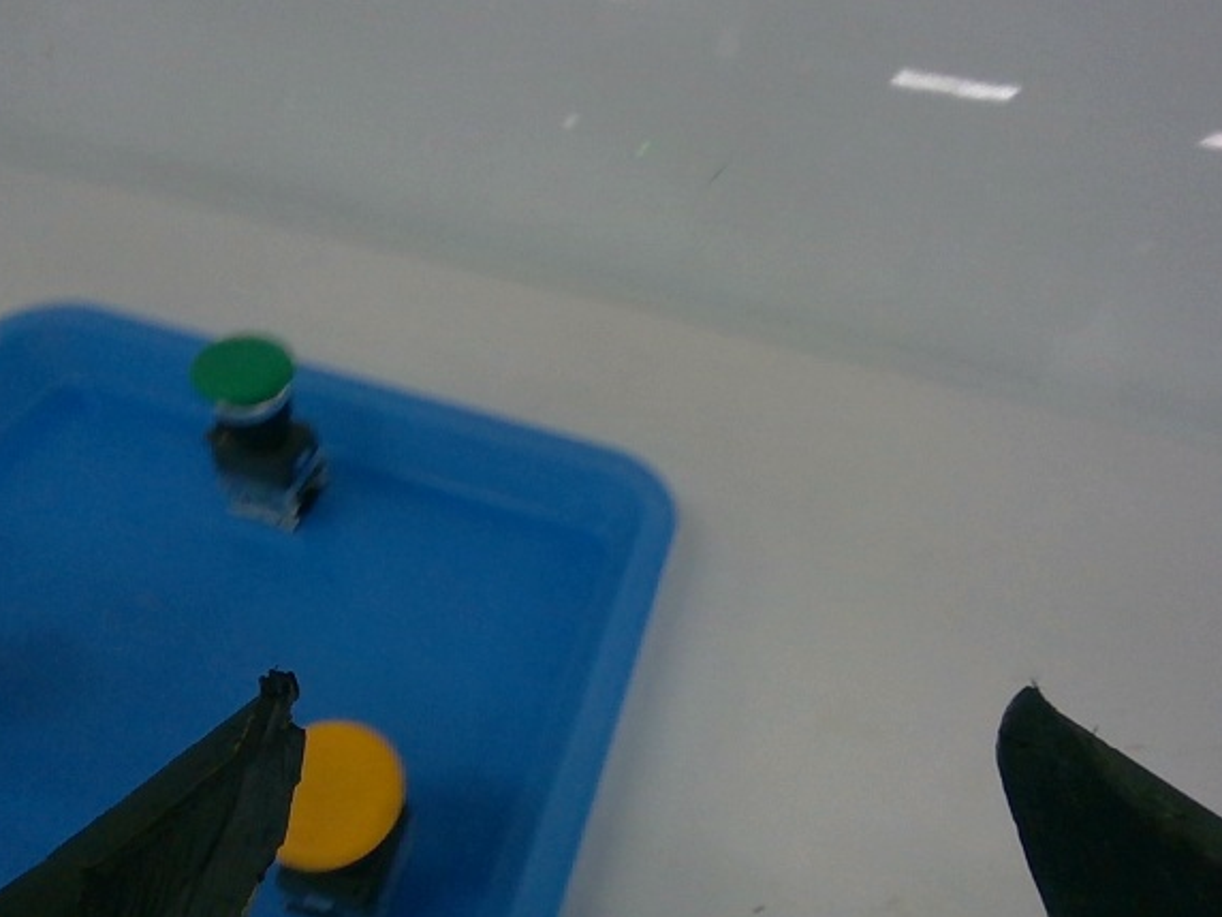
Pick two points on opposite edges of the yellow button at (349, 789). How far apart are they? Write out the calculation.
Actual span ≈ 3.6 cm
Endpoints: (331, 869), (364, 725)
Span in pixels = √((364 − 331)² + (869 − 725)²) = 148 px
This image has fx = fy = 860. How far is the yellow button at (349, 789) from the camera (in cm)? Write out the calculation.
Depth = focal length × actual span / span in pixels = 860 × 3.6 / 148 = 20.9 cm
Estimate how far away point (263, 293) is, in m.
0.475
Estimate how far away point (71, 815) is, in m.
0.278
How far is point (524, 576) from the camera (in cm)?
35.7
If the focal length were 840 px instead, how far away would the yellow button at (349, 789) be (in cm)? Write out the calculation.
Depth = focal length × actual span / span in pixels = 840 × 3.6 / 148 = 20.4 cm
